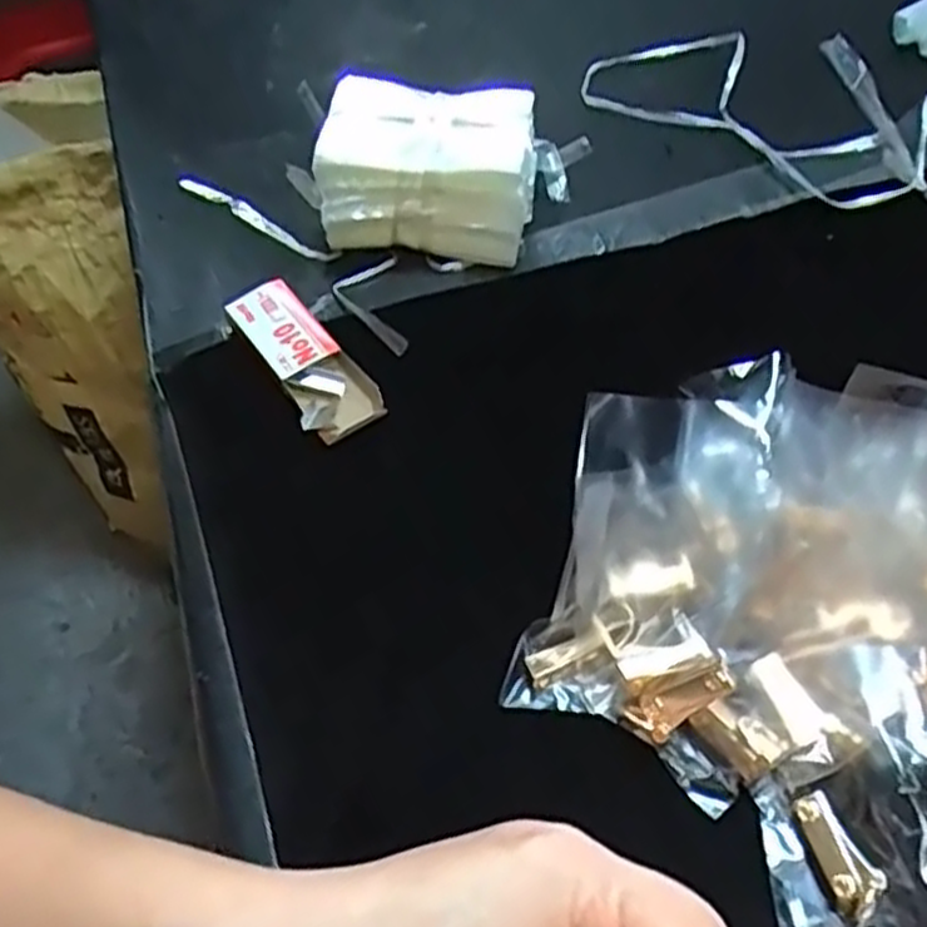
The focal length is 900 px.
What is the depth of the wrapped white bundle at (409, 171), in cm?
42.0
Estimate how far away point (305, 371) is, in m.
0.376
